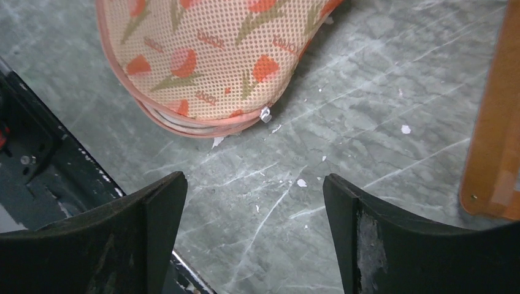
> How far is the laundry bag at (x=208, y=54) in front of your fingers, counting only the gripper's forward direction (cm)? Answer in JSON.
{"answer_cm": 10.4}
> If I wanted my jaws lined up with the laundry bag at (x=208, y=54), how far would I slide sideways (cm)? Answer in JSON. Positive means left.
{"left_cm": 3.8}
